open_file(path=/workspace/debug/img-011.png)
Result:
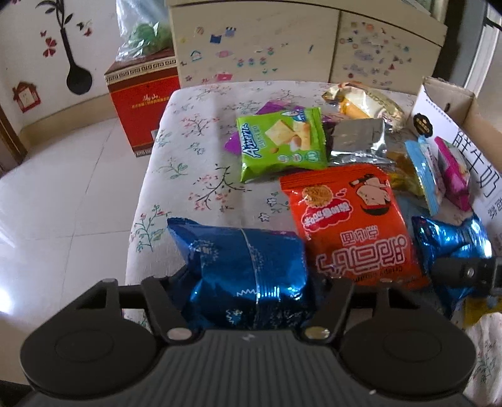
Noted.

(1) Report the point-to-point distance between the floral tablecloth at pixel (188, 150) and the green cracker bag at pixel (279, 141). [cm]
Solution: Approx. 10.1cm.
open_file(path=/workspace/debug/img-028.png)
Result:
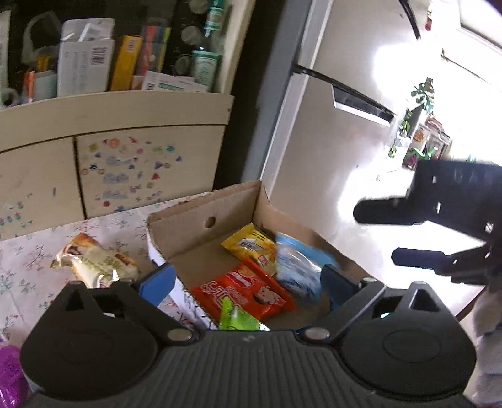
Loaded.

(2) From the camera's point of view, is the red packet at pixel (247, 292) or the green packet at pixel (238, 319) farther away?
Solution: The red packet.
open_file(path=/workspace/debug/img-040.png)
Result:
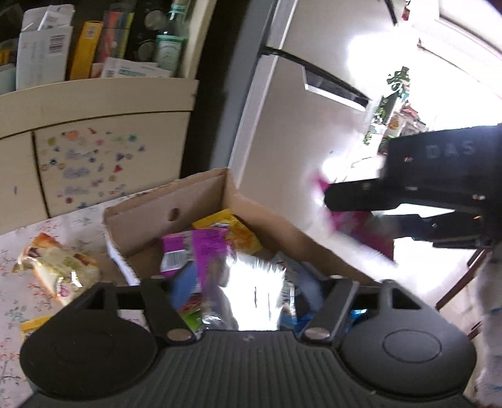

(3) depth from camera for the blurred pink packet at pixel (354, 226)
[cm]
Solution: Approx. 13.2cm.
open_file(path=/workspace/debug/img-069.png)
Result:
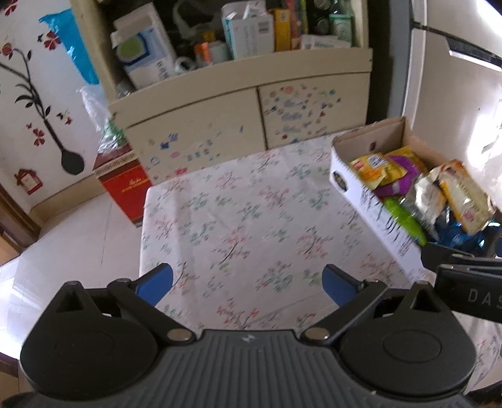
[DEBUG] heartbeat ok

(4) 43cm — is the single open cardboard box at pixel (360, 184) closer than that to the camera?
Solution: Yep.
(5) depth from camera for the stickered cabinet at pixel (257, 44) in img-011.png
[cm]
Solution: Approx. 30.7cm.
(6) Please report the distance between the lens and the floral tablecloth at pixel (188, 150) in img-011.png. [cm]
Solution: Approx. 24.1cm.
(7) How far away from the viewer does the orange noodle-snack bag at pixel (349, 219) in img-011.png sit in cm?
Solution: Approx. 14.8cm.
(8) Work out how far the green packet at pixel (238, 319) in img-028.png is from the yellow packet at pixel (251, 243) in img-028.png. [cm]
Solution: Approx. 15.7cm.
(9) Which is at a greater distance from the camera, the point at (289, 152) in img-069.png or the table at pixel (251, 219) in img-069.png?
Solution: The point at (289, 152) in img-069.png.
